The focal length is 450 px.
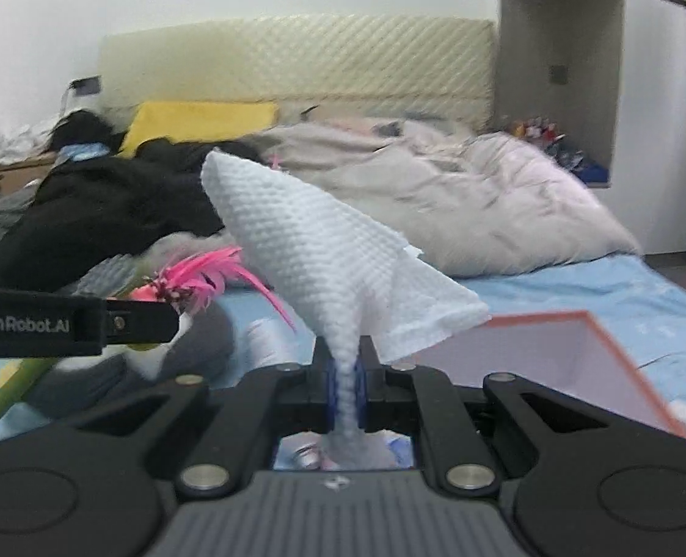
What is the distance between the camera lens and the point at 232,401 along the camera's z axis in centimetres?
8.2

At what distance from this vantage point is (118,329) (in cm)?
14.9

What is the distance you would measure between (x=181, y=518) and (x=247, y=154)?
1.060 meters

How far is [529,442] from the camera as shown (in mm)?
66

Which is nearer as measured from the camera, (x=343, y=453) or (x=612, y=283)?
(x=343, y=453)

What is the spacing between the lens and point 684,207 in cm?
171.1

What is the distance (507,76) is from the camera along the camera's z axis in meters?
1.817

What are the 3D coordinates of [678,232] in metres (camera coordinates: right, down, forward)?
(1.656, -0.188, 1.778)

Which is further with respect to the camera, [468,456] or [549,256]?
[549,256]

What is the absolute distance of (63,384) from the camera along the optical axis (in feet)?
1.434

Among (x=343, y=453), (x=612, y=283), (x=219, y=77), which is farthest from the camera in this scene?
(x=219, y=77)

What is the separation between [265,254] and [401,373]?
0.199ft

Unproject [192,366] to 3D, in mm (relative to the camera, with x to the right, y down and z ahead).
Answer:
(-174, 105, 500)

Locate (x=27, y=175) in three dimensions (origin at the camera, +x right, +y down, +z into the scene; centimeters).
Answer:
(-136.8, -41.5, 157.7)

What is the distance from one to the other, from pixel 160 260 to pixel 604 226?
912mm

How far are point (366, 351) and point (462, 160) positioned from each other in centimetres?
122.2

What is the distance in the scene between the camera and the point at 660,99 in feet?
4.771

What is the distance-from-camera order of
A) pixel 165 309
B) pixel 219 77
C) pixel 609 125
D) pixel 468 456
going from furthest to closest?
pixel 219 77, pixel 609 125, pixel 165 309, pixel 468 456

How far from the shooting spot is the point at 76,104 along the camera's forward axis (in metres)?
1.824

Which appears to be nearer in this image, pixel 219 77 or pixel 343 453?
pixel 343 453

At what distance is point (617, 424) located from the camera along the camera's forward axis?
6.4 cm

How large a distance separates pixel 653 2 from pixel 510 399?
2.023m

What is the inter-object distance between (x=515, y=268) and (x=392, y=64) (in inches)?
53.52
